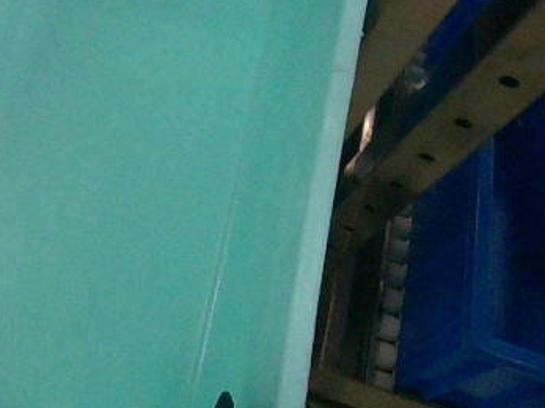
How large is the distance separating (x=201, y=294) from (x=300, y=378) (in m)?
0.10

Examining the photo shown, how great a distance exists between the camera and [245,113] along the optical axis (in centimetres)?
20.4

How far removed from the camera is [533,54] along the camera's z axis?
33.7 cm

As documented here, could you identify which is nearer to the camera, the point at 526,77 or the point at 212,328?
the point at 212,328

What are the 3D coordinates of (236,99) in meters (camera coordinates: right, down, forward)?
(-0.012, -0.033, 0.207)

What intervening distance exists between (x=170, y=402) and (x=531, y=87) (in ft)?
0.87

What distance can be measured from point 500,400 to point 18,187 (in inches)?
22.63

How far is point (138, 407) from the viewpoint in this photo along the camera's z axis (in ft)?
0.55

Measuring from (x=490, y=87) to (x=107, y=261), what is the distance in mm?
263

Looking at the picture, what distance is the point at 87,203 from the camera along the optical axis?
0.19 meters

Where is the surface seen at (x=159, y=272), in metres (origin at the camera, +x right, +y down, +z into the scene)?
(-0.033, 0.020, 0.184)

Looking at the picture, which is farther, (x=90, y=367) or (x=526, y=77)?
(x=526, y=77)

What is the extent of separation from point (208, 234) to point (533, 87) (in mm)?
229

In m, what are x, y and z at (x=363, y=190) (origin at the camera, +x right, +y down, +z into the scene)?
(0.086, -0.012, 0.624)

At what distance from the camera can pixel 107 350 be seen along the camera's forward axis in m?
0.17

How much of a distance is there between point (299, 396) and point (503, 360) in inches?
20.41

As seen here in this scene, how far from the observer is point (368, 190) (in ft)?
2.03

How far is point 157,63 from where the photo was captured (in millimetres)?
209

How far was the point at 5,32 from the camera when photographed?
0.20 m

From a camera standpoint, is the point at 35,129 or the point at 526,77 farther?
the point at 526,77

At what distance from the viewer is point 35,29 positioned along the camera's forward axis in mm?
203
